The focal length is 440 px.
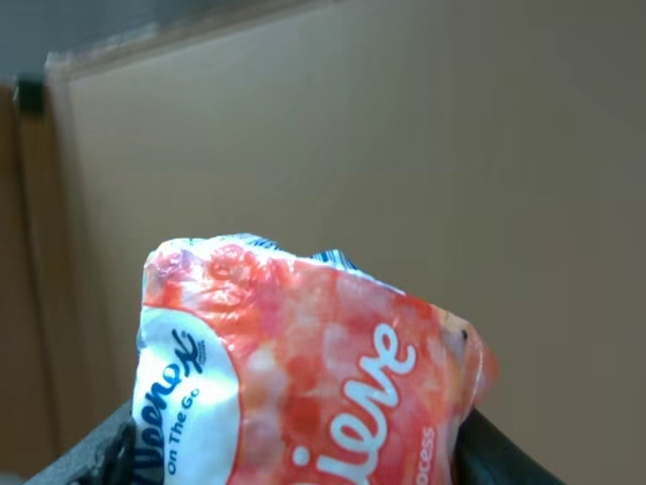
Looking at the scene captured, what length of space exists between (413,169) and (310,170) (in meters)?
0.13

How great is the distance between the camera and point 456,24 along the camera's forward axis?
480mm

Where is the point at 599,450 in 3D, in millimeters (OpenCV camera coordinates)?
(286, 216, 463)

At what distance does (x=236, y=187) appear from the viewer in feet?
1.99

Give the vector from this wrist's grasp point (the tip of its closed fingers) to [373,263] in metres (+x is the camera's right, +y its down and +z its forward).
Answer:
(0.067, -0.008, 0.443)

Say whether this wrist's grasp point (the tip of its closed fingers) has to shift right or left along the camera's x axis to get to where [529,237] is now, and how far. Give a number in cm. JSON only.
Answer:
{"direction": "right", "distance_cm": 22.2}

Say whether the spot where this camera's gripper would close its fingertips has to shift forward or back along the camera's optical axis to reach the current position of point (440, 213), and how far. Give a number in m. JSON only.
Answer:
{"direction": "forward", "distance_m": 0.407}

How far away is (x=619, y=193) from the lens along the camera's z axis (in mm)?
435

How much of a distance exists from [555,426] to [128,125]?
2.299 ft

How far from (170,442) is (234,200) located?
0.56 metres

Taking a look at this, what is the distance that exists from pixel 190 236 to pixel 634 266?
0.54 metres

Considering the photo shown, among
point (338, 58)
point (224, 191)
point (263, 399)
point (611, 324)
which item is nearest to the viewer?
point (263, 399)

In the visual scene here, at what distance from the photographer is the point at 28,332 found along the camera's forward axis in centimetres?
65.9

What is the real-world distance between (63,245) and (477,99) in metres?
0.67

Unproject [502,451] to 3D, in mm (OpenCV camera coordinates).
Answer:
(27, 32, 67)

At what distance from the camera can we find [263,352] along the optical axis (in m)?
0.07

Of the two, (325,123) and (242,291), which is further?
(325,123)

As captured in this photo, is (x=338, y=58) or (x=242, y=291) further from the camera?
(x=338, y=58)

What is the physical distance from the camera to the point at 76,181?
722mm

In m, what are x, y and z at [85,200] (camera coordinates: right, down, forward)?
(-0.407, -0.073, 0.725)

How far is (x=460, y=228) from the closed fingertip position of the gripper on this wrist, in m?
0.43

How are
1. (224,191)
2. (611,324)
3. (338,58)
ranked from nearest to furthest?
(611,324) < (338,58) < (224,191)

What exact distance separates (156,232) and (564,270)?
1.811 ft

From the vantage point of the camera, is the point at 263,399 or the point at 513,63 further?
the point at 513,63

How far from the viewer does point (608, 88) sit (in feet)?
1.42

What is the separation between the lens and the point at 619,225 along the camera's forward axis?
437mm

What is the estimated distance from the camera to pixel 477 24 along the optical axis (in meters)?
0.47
